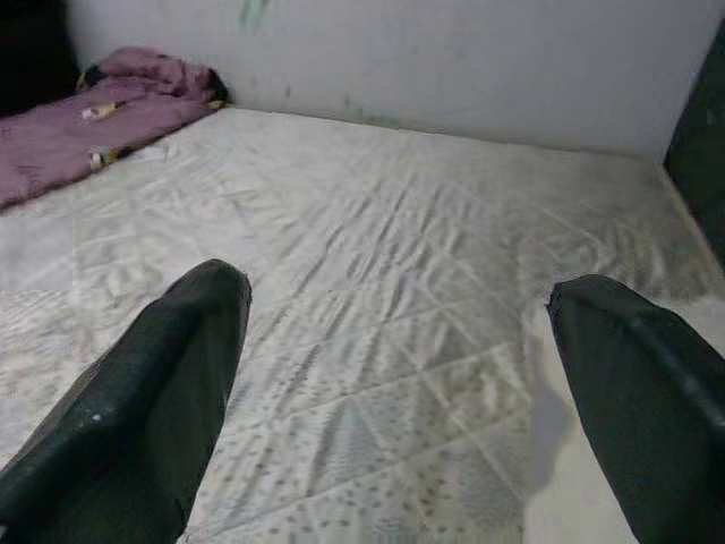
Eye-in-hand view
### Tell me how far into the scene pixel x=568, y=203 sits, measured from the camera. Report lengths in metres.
0.964 m

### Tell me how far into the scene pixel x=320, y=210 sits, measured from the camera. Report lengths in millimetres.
931 mm

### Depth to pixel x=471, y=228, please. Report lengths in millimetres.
883 mm

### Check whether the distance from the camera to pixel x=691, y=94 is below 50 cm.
no

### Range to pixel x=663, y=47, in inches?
40.4 in

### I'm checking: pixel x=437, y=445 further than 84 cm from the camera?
no

